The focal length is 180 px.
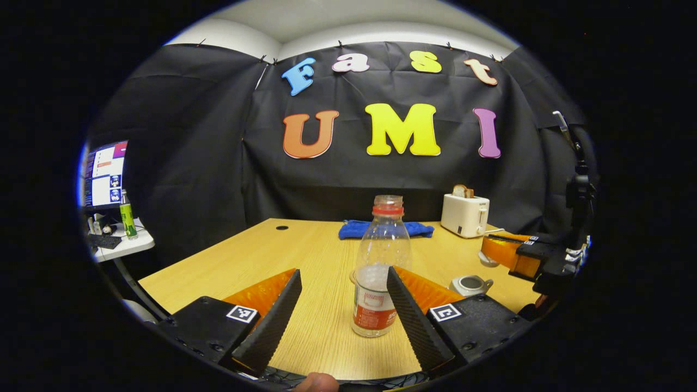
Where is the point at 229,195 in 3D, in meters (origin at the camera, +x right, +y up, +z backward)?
(-0.599, 0.024, -0.736)

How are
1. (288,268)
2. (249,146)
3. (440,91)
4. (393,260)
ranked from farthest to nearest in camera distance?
1. (249,146)
2. (440,91)
3. (288,268)
4. (393,260)

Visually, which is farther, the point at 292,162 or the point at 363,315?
the point at 292,162

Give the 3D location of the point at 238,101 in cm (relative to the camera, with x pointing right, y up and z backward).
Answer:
(-65.1, 66.4, -72.0)

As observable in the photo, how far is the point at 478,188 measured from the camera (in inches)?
25.97

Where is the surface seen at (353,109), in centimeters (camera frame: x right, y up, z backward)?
(2.5, 48.8, -72.0)

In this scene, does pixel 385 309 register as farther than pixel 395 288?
Yes

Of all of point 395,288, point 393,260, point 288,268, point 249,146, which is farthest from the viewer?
point 249,146

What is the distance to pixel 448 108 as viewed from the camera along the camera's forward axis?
0.639 m

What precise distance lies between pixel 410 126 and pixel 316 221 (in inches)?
25.42

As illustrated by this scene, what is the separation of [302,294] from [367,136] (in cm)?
70.0

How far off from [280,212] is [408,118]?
792 mm

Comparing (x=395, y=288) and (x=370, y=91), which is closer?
(x=395, y=288)

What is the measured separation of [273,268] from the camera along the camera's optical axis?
0.346 m

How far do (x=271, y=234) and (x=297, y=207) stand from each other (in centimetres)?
24.7

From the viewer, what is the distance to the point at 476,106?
59.7 centimetres

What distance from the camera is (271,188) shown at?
0.806 meters

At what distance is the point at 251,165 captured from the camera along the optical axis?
0.811m

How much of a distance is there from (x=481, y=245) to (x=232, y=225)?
3.492ft

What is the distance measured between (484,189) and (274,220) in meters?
1.021

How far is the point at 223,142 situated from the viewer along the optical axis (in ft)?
2.252

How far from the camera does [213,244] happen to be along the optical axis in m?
0.634

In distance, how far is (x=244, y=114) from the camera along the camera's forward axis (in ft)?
2.561
